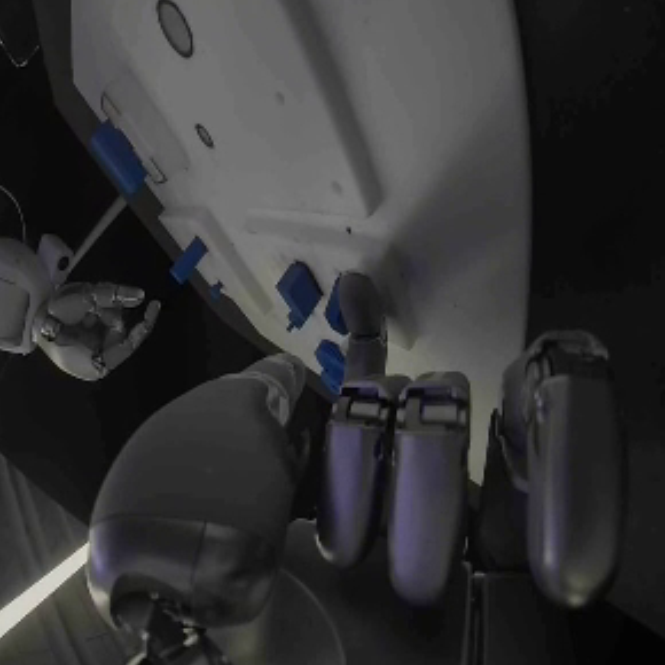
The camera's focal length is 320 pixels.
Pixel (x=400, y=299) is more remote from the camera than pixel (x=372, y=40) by 0.067 m.
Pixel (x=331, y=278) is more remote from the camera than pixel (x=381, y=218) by 0.046 m.
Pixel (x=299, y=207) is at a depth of 0.139 m.
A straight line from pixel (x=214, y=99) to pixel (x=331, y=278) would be 0.092 m long.
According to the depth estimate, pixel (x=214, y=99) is 0.118 m from the camera.
